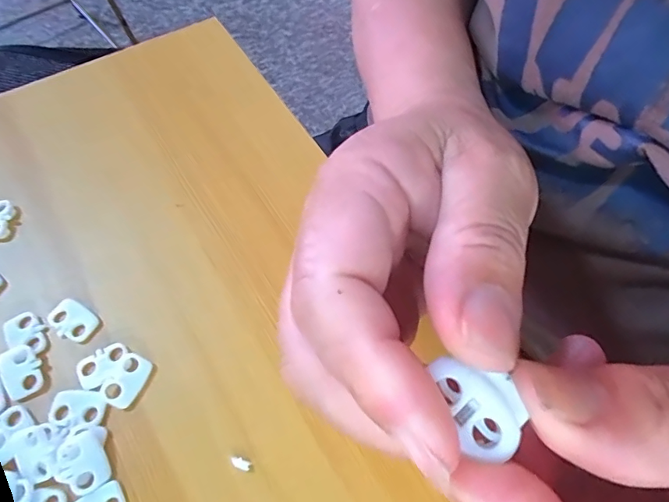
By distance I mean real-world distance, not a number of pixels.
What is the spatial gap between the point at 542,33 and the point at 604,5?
0.074 feet

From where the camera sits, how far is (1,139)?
0.770 ft

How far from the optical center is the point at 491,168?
119mm

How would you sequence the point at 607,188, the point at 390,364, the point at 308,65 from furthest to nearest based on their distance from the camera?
the point at 308,65, the point at 607,188, the point at 390,364

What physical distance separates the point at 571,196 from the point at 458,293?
4.34 inches

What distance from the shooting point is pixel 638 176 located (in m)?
0.166

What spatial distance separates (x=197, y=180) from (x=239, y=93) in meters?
0.057

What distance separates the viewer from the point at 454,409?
0.095 meters

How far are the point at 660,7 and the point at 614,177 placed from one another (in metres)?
0.061

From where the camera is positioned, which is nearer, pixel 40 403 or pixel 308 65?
pixel 40 403

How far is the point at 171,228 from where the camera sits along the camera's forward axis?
0.219 meters

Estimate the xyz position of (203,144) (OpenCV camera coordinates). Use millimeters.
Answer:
(-67, -56, 244)

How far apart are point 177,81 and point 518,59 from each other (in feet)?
0.586

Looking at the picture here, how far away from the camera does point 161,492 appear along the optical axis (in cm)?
17.0

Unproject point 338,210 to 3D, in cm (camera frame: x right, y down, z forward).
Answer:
(0.1, -1.0, 10.6)

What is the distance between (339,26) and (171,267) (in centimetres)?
99.1

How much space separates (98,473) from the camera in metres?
0.170

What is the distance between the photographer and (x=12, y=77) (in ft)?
1.823

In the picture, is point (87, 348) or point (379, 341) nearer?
point (379, 341)

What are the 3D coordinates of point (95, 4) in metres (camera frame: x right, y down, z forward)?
(-0.563, -0.586, 1.099)

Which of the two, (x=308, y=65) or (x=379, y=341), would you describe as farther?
(x=308, y=65)

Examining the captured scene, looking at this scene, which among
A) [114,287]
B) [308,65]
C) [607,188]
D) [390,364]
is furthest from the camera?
[308,65]

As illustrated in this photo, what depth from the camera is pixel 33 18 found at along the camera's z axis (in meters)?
1.077
